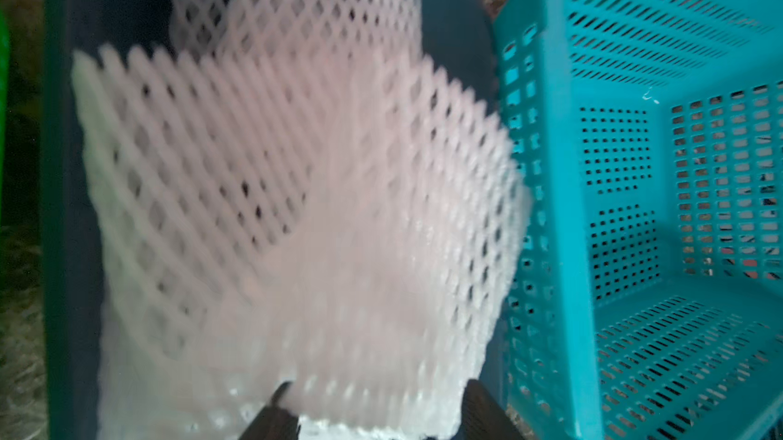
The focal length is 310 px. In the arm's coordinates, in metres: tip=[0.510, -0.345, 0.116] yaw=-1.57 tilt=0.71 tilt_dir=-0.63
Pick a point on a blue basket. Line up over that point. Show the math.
Blue basket: pixel (665, 99)
Spot straight below the gripper: (306, 329)
Offset right in the picture ≈ 0.371 m
Offset up in the picture ≈ 0.187 m
Picture right, in the arm's axes = (cos(yaw), sin(yaw)) = (cos(-1.57), sin(-1.57)) = (0.001, -1.000)
Picture up, in the arm's axes = (-sin(yaw), cos(yaw)) = (1.000, 0.001)
Move = offset right * picture right + offset up * picture up = 0.371 * (0.001, -1.000) + 0.187 * (1.000, 0.001) = (0.187, -0.371) m
New position = tip + move = (0.510, -0.345) + (0.187, -0.371) = (0.697, -0.716) m
Distance to move = sqrt(0.187^2 + (-0.371)^2) = 0.415 m
Lined up already (within 0.02 m)? 0.415 >= 0.02, so no
